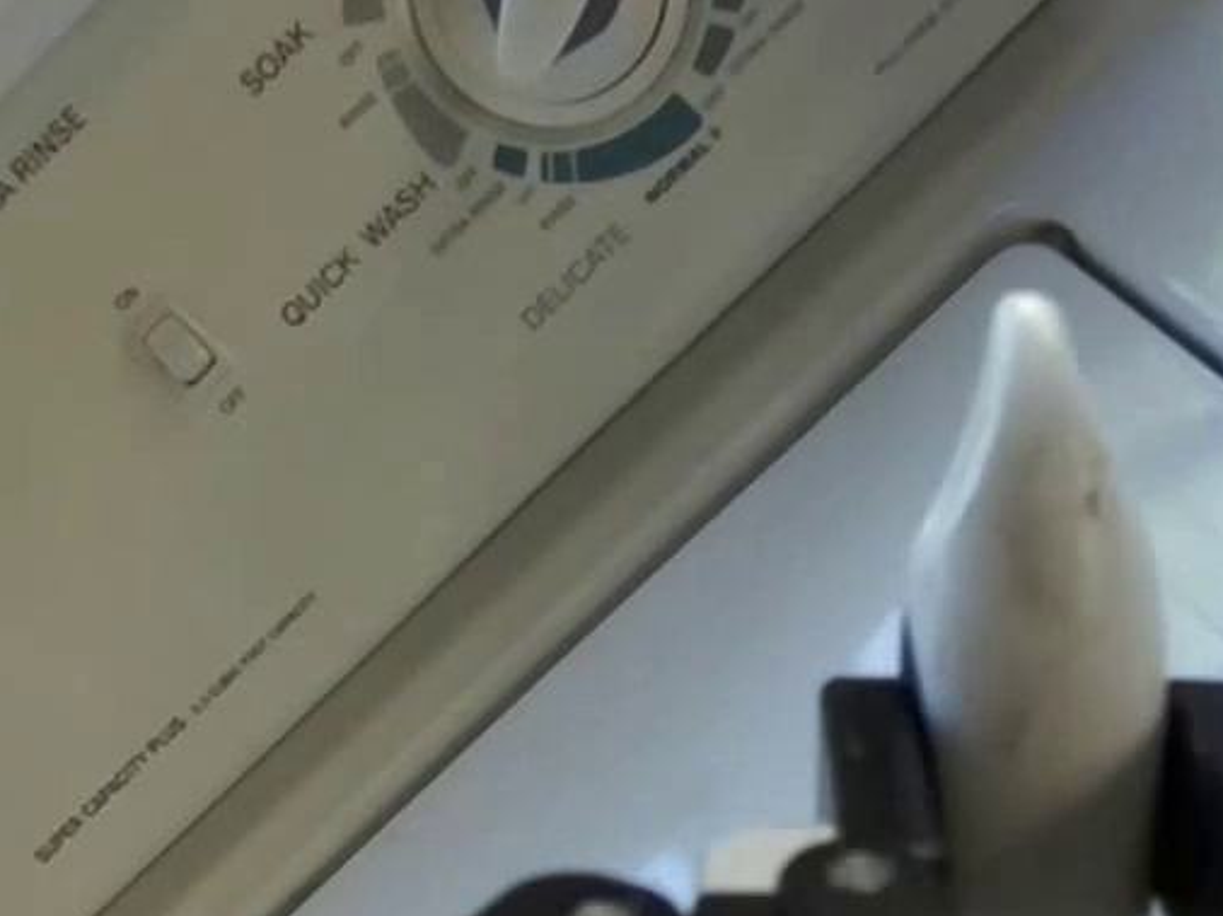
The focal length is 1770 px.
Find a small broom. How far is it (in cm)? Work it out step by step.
Position in the image: (1045, 624)
Edges: (927, 720), (1164, 711)
Apparent span = sqrt((1164 - 927)^2 + (720 - 711)^2) = 237 px
Real span: about 2.1 cm
Distance = focal length * real span / apparent span = 1770 * 2.1 / 237 = 15.7 cm
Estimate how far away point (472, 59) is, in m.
0.40
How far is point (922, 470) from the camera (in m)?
0.41
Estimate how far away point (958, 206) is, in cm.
44.3
